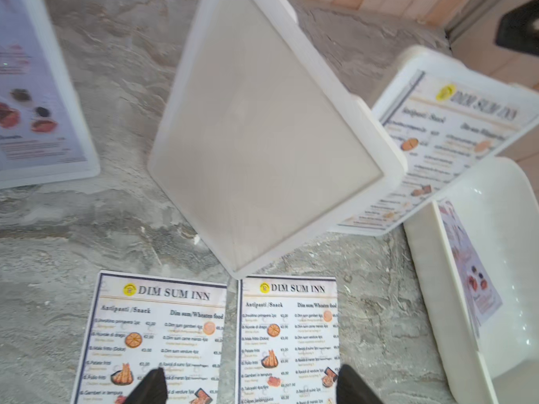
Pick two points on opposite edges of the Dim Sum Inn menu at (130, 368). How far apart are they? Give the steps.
Actual size ~ 13.7 cm
Opposite edges: (79, 364), (218, 376)
Size in the image = sqrt((218 - 79)**2 + (376 - 364)**2) = 140 px
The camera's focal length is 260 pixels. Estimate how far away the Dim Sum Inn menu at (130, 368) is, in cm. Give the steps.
Distance from the camera = focal length * actual size / size in the image = 260 * 13.7 / 140 = 25.4 cm
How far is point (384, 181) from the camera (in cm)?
15.4
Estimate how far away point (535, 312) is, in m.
0.438
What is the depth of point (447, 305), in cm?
35.6
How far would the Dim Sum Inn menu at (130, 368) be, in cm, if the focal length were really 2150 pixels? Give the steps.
Distance from the camera = focal length * actual size / size in the image = 2150 * 13.7 / 140 = 210.4 cm
